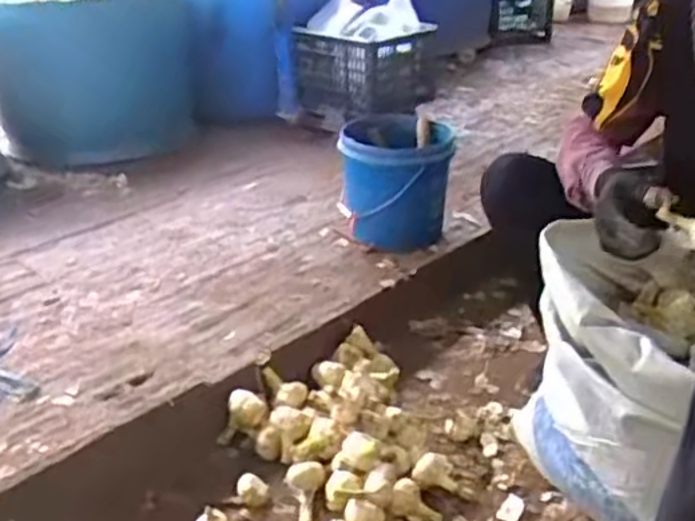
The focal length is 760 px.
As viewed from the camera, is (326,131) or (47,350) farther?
(326,131)

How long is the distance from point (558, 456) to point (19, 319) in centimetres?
99.6

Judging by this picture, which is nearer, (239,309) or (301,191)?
(239,309)

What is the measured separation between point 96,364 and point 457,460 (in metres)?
0.625

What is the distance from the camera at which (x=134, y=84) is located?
2164mm

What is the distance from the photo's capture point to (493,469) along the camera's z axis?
3.868 ft

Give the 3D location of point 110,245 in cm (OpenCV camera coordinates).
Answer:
(-52.5, -3.4, 169.8)

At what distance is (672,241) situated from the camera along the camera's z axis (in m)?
0.898

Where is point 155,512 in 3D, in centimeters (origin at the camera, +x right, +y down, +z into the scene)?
(-28.2, 37.1, 112.4)

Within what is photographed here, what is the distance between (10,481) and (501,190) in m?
0.801

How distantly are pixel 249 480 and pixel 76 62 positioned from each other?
1.394m

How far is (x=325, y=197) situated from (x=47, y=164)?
812 millimetres

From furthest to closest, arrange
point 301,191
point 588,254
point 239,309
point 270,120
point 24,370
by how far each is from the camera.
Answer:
point 270,120 → point 301,191 → point 239,309 → point 24,370 → point 588,254

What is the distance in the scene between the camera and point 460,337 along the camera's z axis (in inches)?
60.88

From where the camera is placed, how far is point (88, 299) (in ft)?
4.889

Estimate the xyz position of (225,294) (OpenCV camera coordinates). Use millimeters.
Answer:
(-242, 68, 1513)

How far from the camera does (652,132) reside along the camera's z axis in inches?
44.67

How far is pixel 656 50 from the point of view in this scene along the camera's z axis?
1098mm

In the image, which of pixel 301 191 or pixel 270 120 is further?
pixel 270 120

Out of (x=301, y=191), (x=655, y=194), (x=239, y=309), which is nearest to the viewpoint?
(x=655, y=194)

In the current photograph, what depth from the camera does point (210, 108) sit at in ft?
7.583

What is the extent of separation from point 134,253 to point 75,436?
0.631m

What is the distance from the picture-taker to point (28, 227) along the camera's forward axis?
1.829 m
